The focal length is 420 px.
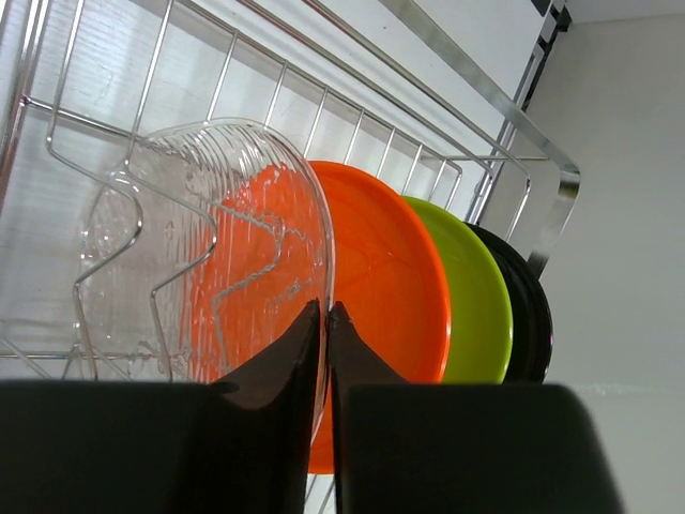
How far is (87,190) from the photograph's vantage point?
0.201 meters

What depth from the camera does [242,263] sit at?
0.620ft

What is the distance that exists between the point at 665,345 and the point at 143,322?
407mm

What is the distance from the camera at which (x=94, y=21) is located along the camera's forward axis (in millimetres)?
180

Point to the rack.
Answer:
[532,147]

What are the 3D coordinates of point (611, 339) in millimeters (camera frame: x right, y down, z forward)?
(250, 71, 385)

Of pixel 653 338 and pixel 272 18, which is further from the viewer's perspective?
pixel 653 338

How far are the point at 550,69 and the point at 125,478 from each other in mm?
553

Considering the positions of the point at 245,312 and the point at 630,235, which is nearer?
the point at 245,312

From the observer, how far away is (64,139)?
18.8cm

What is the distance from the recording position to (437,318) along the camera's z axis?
0.174 m

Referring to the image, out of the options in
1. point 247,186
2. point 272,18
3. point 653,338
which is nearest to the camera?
point 247,186

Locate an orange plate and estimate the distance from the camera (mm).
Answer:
(391, 278), 190 mm

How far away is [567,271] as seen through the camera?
422 millimetres

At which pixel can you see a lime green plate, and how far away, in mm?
[478, 295], 226 mm

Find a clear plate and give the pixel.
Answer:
(182, 257)

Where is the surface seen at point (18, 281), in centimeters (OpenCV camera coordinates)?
(-15.4, 0.8, 19.7)

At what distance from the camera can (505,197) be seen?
0.484m

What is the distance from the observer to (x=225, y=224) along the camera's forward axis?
19.1cm

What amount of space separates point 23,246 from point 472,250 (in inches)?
8.72

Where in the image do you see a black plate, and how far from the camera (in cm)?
[533,311], 25.8 cm

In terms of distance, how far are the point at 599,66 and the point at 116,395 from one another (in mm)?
531
